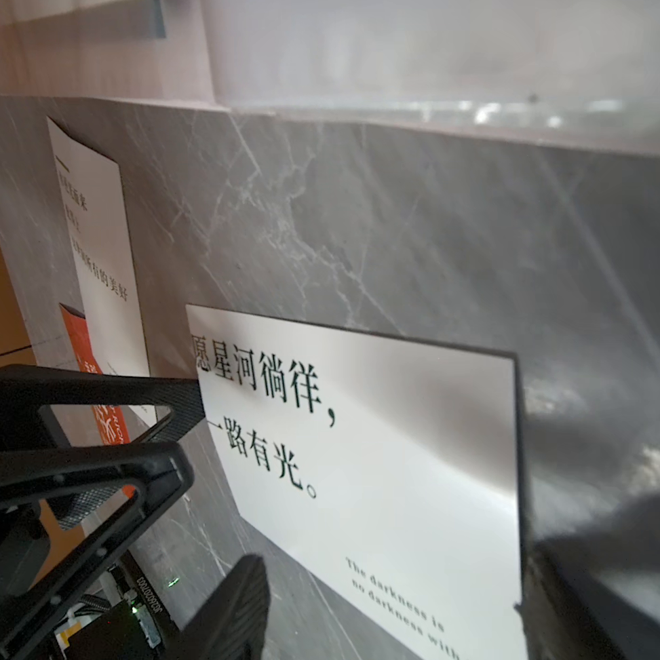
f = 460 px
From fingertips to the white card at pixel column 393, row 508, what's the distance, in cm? It's 3.0 centimeters.
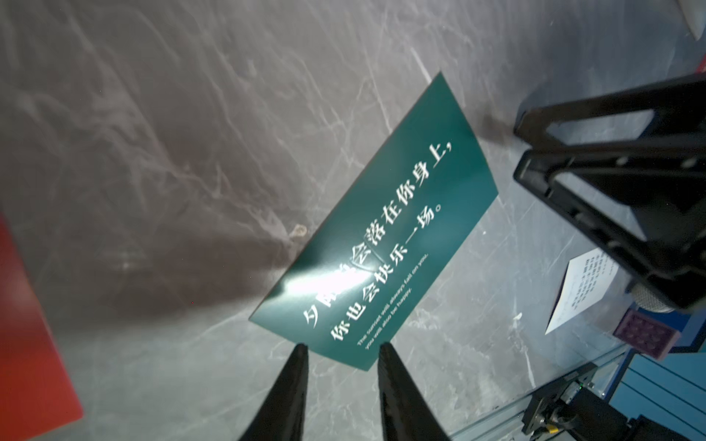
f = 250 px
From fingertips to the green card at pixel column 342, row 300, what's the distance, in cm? It's 4.1 centimeters.
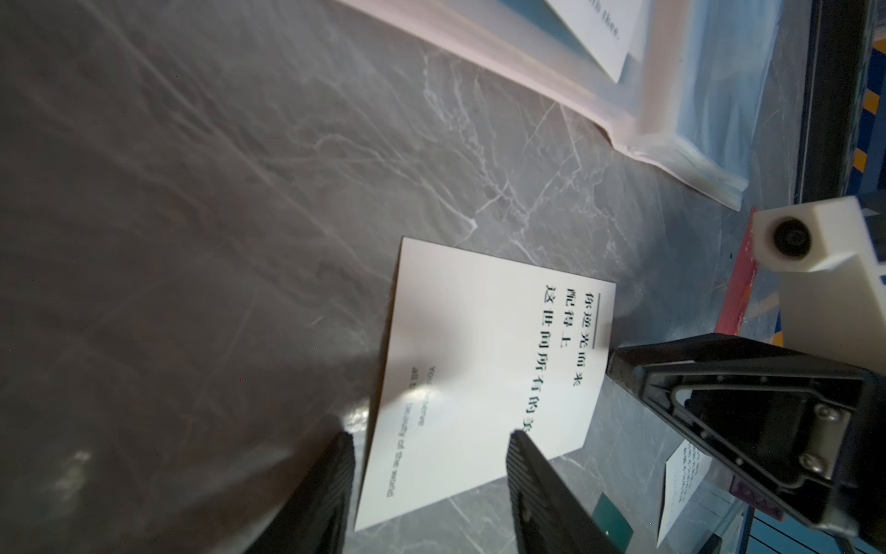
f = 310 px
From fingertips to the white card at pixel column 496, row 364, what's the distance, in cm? It's 4.7 centimeters.
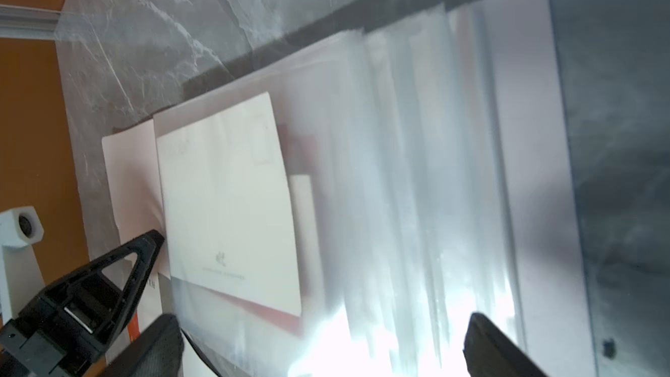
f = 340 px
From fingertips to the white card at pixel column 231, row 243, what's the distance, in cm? It's 10.1 centimeters.
